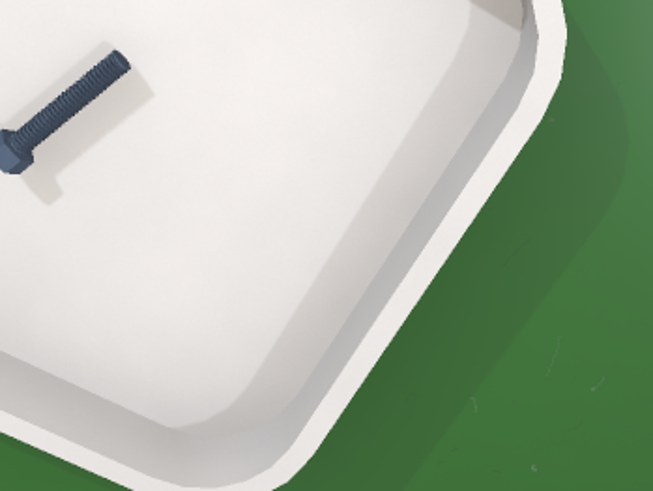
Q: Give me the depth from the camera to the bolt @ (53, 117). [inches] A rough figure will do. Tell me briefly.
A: The camera is 10 inches from the bolt @ (53, 117).
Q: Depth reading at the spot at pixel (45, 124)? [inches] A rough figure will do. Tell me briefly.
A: It's about 10 inches away.
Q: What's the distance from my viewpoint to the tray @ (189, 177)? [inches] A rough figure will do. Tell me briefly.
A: The camera is 11 inches from the tray @ (189, 177).
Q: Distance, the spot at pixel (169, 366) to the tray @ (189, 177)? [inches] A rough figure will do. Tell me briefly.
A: ~2 inches
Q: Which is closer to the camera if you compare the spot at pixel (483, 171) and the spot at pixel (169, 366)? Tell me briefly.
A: The spot at pixel (483, 171), by the look of it.
